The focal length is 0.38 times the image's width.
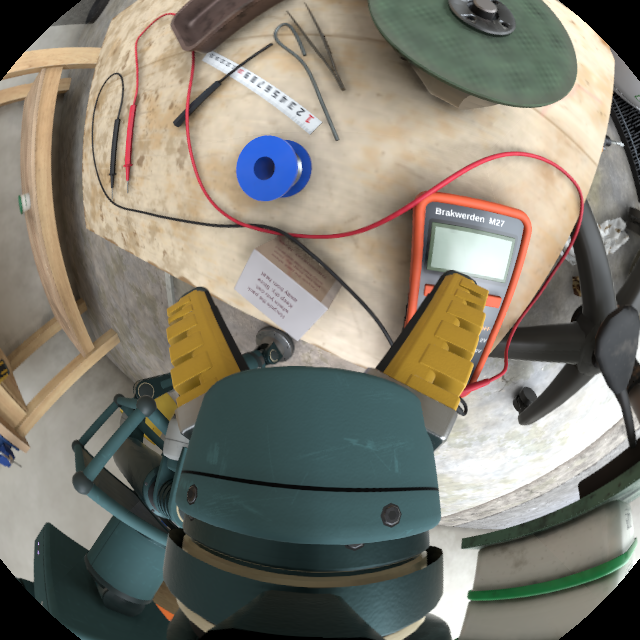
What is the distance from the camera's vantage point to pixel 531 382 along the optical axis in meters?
0.387

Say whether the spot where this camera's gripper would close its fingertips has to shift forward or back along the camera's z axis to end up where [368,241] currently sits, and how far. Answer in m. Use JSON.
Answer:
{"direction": "forward", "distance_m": 0.062}

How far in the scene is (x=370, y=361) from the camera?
243mm

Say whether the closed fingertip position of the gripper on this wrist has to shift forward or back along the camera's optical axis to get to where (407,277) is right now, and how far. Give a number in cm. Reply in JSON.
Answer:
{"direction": "forward", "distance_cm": 6.7}

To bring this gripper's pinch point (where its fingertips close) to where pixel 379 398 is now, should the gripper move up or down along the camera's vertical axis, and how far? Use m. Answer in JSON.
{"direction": "down", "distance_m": 0.025}

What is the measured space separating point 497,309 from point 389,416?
0.146m

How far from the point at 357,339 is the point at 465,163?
18.3cm

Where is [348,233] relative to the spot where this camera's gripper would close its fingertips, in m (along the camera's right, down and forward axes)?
(0.019, -0.052, 0.044)

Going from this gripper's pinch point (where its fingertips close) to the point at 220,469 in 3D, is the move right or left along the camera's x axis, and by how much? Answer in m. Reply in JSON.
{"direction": "left", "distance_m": 0.018}

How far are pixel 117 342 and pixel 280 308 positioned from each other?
1.379 m

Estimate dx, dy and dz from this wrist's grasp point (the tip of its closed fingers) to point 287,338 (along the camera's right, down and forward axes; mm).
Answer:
(-73, 51, 409)

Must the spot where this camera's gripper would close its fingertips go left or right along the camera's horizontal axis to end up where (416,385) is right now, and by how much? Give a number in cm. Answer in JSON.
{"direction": "right", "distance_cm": 2.4}

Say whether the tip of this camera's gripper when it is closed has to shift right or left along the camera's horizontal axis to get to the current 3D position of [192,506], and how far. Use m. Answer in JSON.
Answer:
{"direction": "left", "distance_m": 0.024}

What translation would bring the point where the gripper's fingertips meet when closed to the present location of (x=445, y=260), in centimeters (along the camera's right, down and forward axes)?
(7.7, -2.7, 1.5)

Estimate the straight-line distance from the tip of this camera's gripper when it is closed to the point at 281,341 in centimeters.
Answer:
42.2

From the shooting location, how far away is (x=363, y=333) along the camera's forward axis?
0.747 ft

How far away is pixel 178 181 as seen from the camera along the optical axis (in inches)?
7.84

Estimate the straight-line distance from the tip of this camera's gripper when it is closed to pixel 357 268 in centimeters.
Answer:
8.9

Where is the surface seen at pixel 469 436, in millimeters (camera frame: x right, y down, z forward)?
(425, 331, 536)

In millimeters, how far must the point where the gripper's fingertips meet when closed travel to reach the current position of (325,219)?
95
